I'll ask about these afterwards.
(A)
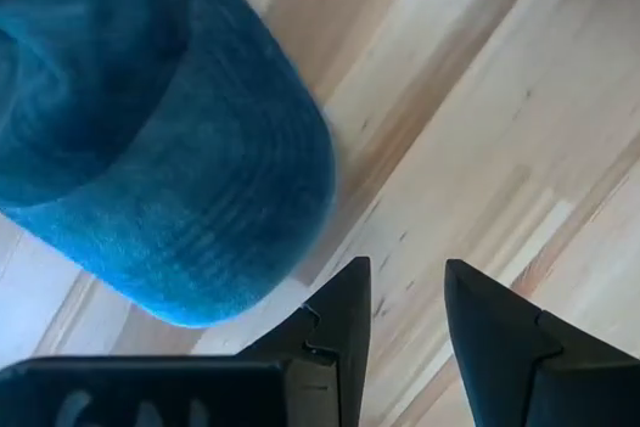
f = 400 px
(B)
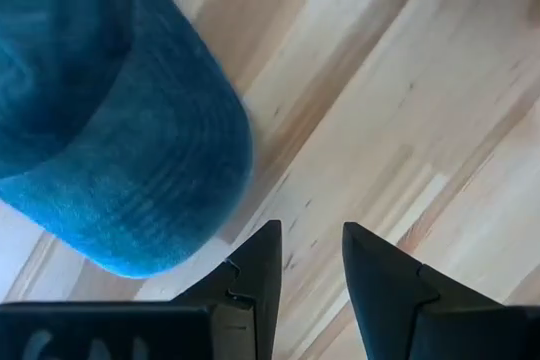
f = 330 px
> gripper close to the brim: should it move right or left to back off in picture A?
Right
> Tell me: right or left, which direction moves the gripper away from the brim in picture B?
Right
